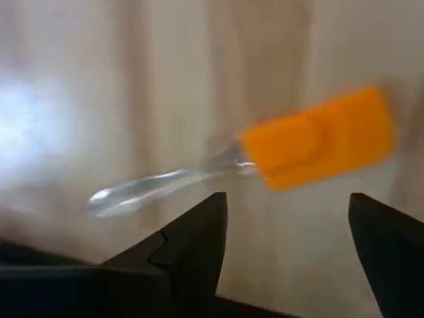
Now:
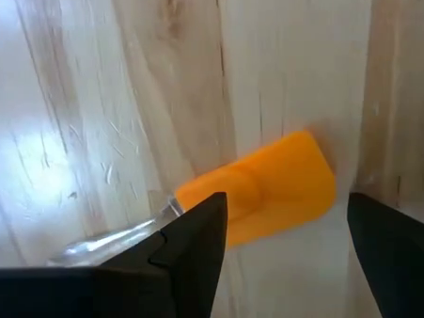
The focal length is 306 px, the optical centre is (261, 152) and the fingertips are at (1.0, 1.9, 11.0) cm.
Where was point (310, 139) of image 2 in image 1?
[375, 95]
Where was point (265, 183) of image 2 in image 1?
[330, 132]
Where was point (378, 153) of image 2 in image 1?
out of view
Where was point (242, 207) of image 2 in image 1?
[308, 152]
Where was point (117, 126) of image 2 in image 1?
[185, 74]
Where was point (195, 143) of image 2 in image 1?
[264, 91]
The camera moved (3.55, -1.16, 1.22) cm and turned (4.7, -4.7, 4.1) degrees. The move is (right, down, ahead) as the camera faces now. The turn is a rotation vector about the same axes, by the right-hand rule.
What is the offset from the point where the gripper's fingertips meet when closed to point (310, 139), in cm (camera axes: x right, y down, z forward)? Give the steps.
Same point in image 1: (375, 95)
Lens distortion: small
With the camera's turn undone = (375, 95) rotated by (-4.7, 4.7, -4.1) degrees = (399, 110)
Parallax in x = 399 - 310 = 89 px
Pixels from centre = 399 - 261 = 138 px
Depth = (focal length * move right - pixels from centre * move ahead) / parallax = (306 * 3.55 - 138 * 1.22) / 89 = (1086.3 - 168.36) / 89 = 917.94 / 89 = 10.3 cm
Right of the camera = (x - centre x) * depth / focal length = (310 - 261) * 10.3 / 306 = 1.6 cm
Down from the camera = (y - centre y) * depth / focal length = (139 - 152) * 10.3 / 306 = -0.4 cm
Offset = (right, down, depth) - fingertips = (1.6, -0.4, 10.3) - (1.0, 1.9, 11.0) = (0.6, -2.3, -0.7) cm
If I closed now, would that point be between the fingertips? no
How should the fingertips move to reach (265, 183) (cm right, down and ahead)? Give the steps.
Same point in image 1: (330, 132)
Lens distortion: small
With the camera's turn undone = (330, 132) rotated by (-4.7, 4.7, -4.1) degrees = (356, 151)
Parallax in x = 356 - 265 = 91 px
Pixels from centre = 356 - 261 = 95 px
Depth = (focal length * move right - pixels from centre * move ahead) / parallax = (306 * 3.55 - 95 * 1.22) / 91 = (1086.3 - 115.9) / 91 = 970.4 / 91 = 10.7 cm
Right of the camera = (x - centre x) * depth / focal length = (265 - 261) * 10.7 / 306 = 0.1 cm
Down from the camera = (y - centre y) * depth / focal length = (183 - 152) * 10.7 / 306 = 1.1 cm
Offset = (right, down, depth) - fingertips = (0.1, 1.1, 10.7) - (1.0, 1.9, 11.0) = (-0.9, -0.8, -0.3) cm
If I closed now, would that point be between the fingertips? yes
